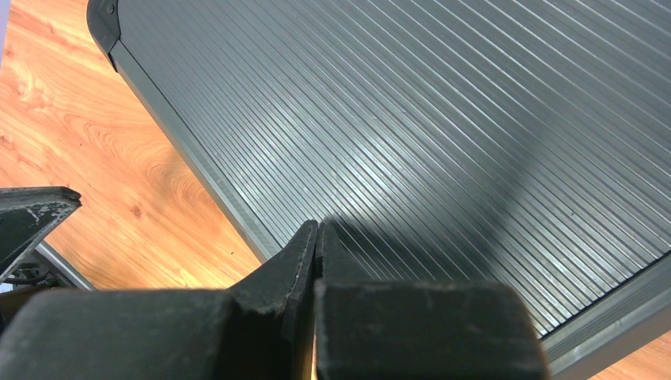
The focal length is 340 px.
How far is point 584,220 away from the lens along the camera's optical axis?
110 millimetres

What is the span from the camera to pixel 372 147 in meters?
0.142

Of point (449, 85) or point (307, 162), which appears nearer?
point (449, 85)

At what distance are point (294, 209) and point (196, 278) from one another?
21.3 centimetres

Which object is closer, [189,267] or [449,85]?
[449,85]

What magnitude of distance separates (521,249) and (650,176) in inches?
1.69

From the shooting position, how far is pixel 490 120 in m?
0.122

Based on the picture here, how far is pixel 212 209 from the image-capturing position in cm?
31.2

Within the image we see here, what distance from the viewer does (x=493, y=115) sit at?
122mm

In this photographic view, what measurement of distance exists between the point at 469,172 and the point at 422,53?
5.0 cm

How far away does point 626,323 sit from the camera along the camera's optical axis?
0.347 feet

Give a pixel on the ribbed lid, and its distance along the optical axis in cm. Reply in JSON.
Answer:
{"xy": [443, 134], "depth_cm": 12.9}

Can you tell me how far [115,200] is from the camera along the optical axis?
0.374 meters

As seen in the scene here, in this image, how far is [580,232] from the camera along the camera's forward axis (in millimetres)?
111

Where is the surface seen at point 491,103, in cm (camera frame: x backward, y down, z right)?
(-12.2, -3.1, 5.8)

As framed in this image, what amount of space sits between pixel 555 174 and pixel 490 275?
0.137 ft

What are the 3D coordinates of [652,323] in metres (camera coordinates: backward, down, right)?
(-0.104, 0.042, 0.099)

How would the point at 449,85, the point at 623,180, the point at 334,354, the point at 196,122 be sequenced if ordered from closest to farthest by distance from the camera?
the point at 334,354, the point at 623,180, the point at 449,85, the point at 196,122
